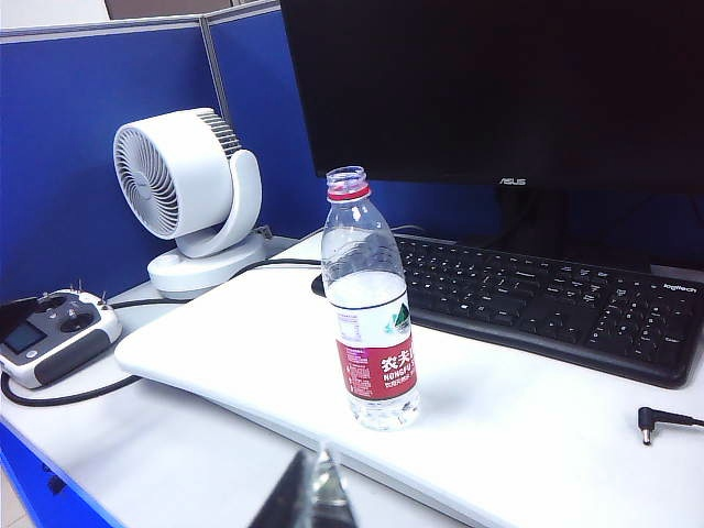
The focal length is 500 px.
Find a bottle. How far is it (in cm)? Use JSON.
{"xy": [369, 319], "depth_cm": 37.5}
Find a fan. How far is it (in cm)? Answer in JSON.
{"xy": [193, 198], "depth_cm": 78.5}
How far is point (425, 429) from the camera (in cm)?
43.0
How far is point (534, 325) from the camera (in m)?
0.514
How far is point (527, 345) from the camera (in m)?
0.504
